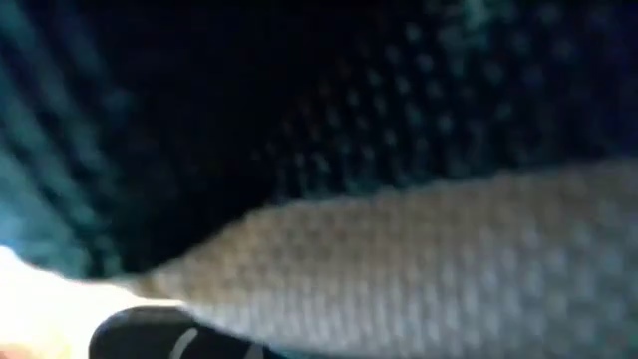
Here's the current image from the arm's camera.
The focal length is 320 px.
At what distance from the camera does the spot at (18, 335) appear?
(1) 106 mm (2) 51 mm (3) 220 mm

3

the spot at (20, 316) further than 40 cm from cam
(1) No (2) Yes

1

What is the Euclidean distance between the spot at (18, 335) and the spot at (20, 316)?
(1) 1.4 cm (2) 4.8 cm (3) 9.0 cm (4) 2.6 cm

1

